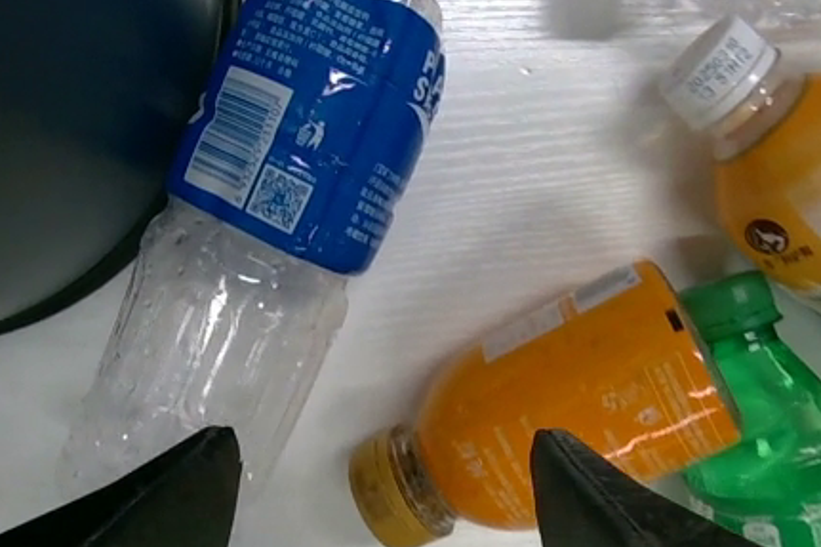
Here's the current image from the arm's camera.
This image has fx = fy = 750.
Is it true that the blue-labelled bottle is more than 15 mm off the gripper's pointing axis?
A. Yes B. No
-> A
left or right: the orange-filled bottle near 606,364 position relative to gripper in the image?
A. right B. left
-> A
Relative to the photo, should the blue-labelled bottle near 305,136 be pushed down or up so it arrives at the orange-filled bottle near 606,364?
A. up B. down
-> B
